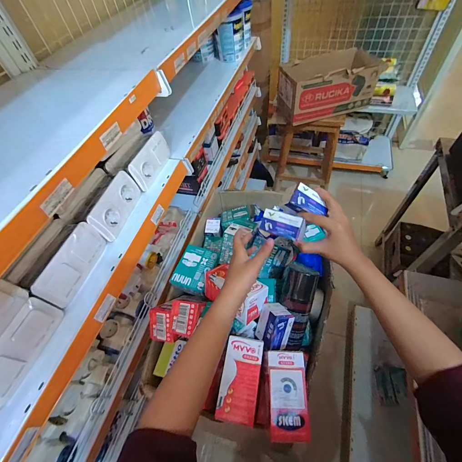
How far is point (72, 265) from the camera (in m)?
0.467
